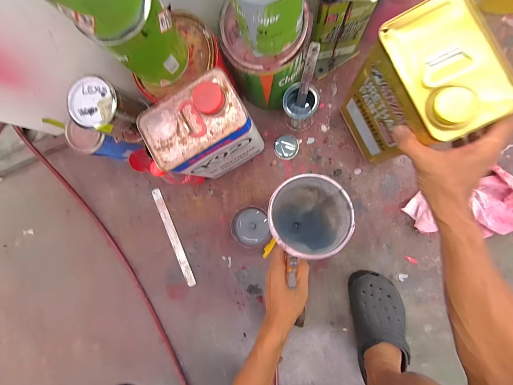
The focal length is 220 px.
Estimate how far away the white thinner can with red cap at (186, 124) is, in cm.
45.2
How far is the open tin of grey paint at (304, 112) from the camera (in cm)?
52.2
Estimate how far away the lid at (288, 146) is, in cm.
57.4
